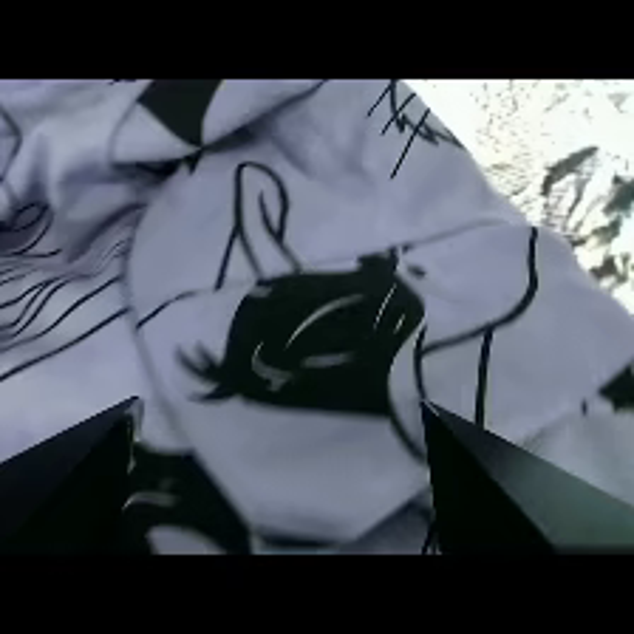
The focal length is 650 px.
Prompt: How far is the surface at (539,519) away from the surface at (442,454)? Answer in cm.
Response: 3.6

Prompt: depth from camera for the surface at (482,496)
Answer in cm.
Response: 12.8

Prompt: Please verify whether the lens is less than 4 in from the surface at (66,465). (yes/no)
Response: No.

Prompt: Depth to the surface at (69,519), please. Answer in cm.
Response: 11.8

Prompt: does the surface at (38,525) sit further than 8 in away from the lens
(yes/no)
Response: No.

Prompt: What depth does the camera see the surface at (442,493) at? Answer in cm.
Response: 14.7

